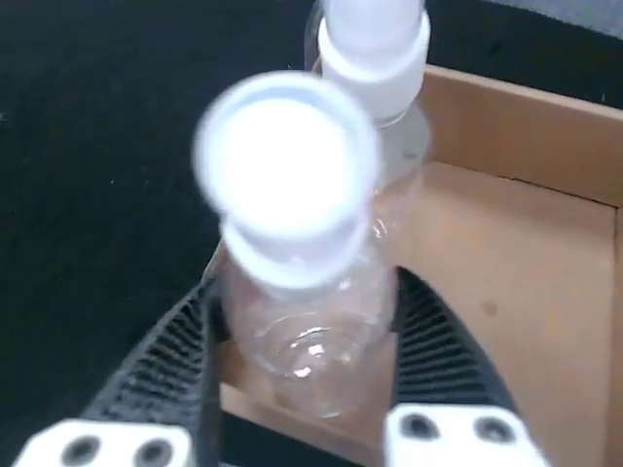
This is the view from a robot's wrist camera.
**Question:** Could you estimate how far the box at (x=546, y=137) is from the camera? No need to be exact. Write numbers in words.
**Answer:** eight inches

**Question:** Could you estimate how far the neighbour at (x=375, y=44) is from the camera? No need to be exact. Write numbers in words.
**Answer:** four inches

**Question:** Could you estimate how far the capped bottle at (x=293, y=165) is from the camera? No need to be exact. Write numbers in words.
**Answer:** three inches

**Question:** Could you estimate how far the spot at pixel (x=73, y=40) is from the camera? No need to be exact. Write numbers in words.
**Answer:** eleven inches

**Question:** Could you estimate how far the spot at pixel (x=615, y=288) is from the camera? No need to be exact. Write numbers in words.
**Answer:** eight inches

